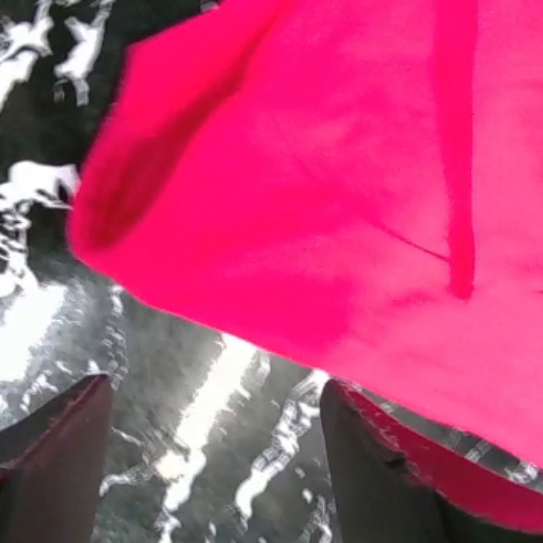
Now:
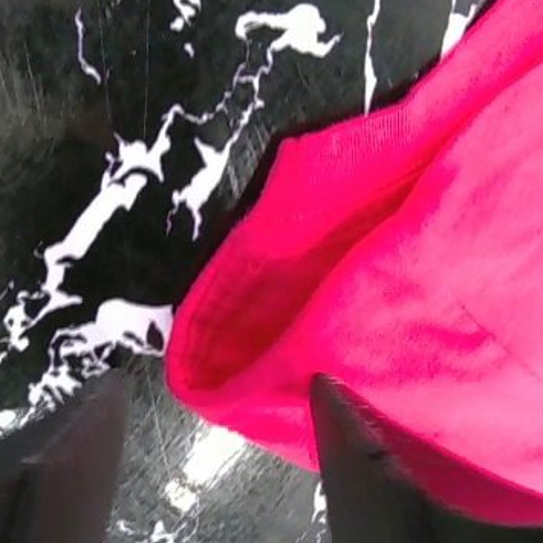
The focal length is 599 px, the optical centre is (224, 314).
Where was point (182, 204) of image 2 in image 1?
[68, 75]
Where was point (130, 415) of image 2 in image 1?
[53, 263]
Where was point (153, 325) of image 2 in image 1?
[60, 182]
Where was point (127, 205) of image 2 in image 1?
[22, 78]
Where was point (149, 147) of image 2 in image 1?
[31, 27]
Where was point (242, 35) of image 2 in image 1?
out of view
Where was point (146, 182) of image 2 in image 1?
[34, 58]
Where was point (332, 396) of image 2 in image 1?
on the gripper
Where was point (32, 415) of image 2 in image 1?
out of view
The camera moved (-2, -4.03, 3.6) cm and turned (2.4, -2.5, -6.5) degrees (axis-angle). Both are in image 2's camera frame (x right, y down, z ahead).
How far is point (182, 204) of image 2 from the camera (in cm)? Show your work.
In image 1: (68, 75)
Lens distortion: small
Without the rotation = (68, 75) rotated by (-2.4, 2.5, 6.5) degrees = (124, 91)
Shift in y = 91 - 204 = -113 px
Pixels from centre = 91 - 314 = -223 px
Depth = (focal length * move down - pixels from centre * move ahead) / shift = (599 * (-4.03) - (-223) * 3.6) / (-113) = (-2413.97 - (-802.8)) / (-113) = -1611.17 / (-113) = 14.3 cm
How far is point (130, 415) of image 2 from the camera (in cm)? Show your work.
In image 1: (53, 263)
Lens distortion: small
Without the rotation = (53, 263) rotated by (-2.4, 2.5, 6.5) degrees = (87, 271)
Shift in y = 271 - 415 = -144 px
Pixels from centre = 271 - 314 = -43 px
Depth = (focal length * move down - pixels from centre * move ahead) / shift = (599 * (-4.03) - (-43) * 3.6) / (-144) = (-2413.97 - (-154.8)) / (-144) = -2259.17 / (-144) = 15.7 cm
